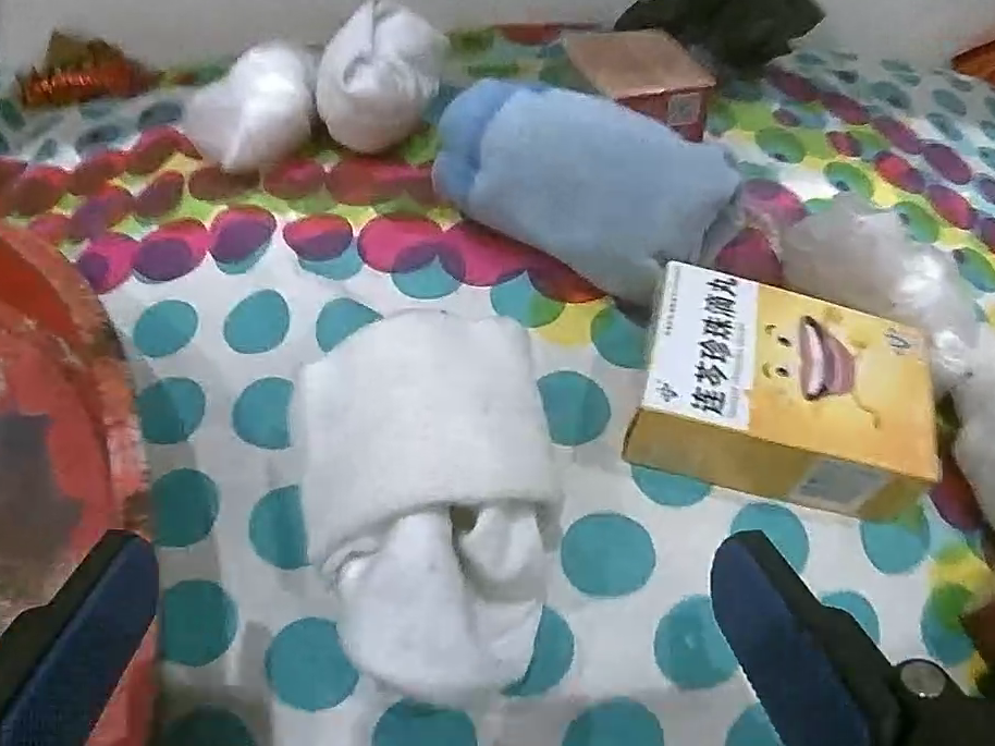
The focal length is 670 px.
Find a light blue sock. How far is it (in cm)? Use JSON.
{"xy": [579, 176], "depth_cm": 19.0}
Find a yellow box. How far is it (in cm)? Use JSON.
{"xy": [773, 393], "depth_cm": 15.3}
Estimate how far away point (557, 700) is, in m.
0.14
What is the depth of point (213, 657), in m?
0.15
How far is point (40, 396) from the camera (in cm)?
20.2
